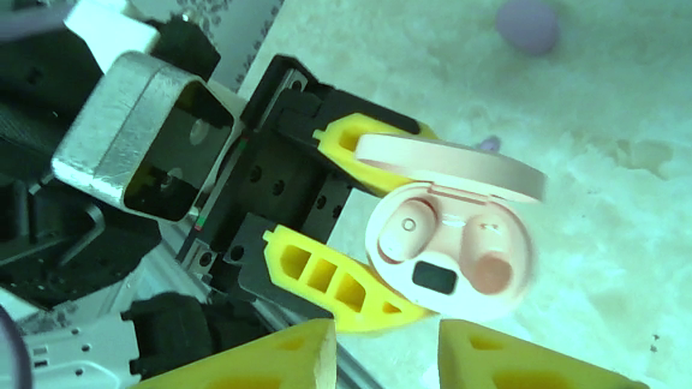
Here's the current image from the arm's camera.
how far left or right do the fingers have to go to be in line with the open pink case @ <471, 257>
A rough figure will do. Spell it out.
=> three centimetres right
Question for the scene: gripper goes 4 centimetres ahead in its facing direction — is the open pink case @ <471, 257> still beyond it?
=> yes
